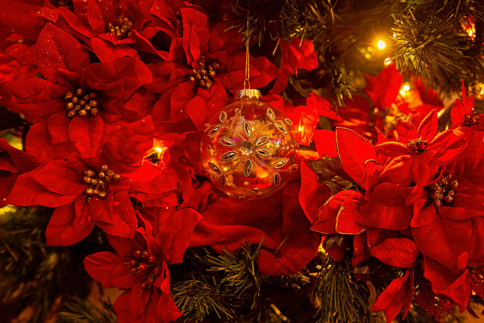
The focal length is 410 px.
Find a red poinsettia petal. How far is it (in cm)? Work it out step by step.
Pixel: (47, 186)
Edges: (7, 197), (81, 181)
Apparent size = √((81 − 7)² + (197 − 181)²) = 76 px
True size ≈ 6.1 cm
Depth = focal length × true size ÷ apparent size = 410 × 6.1 ÷ 76 = 32.9 cm
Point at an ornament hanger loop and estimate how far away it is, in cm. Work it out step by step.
Pixel: (247, 56)
Edges: (246, 88), (247, 11)
Apparent size = √((247 − 246)² + (88 − 11)²) = 77 px
True size ≈ 6.8 cm
Depth = focal length × true size ÷ apparent size = 410 × 6.8 ÷ 77 = 36.2 cm
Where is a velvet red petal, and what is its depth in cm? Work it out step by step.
Pixel: (118, 76)
Edges: (84, 79), (151, 74)
Apparent size = √((151 − 84)² + (79 − 74)²) = 67 px
True size ≈ 5.5 cm
Depth = focal length × true size ÷ apparent size = 410 × 5.5 ÷ 67 = 33.7 cm
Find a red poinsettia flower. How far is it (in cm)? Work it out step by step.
Pixel: (88, 187)
Edges: (15, 205), (152, 145)
Apparent size = √((152 − 15)² + (205 − 145)²) = 150 px
True size ≈ 12.5 cm
Depth = focal length × true size ÷ apparent size = 410 × 12.5 ÷ 150 = 34.2 cm
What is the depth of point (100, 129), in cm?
35.3
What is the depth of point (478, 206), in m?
0.297
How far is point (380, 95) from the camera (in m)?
0.498
